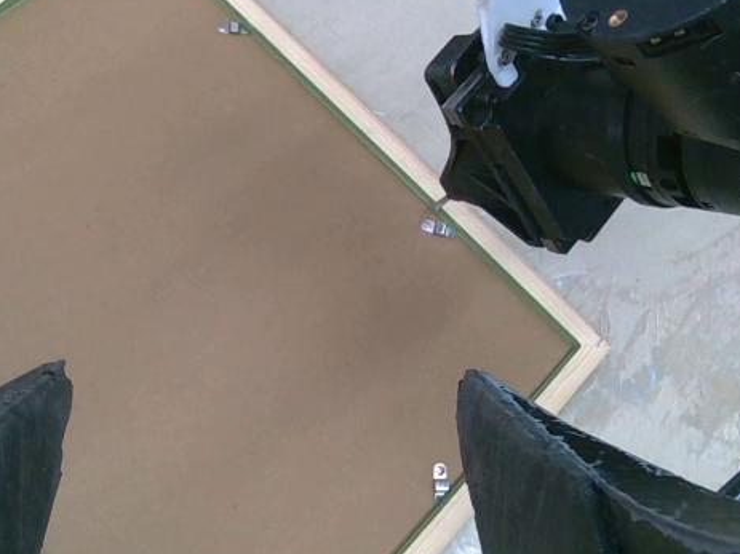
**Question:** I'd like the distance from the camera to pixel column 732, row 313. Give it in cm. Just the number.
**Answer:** 48.8

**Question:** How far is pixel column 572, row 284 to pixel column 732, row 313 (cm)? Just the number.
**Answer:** 11.6

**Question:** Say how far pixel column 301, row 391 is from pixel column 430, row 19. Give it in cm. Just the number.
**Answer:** 28.0

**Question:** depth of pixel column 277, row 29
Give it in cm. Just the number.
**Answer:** 45.4

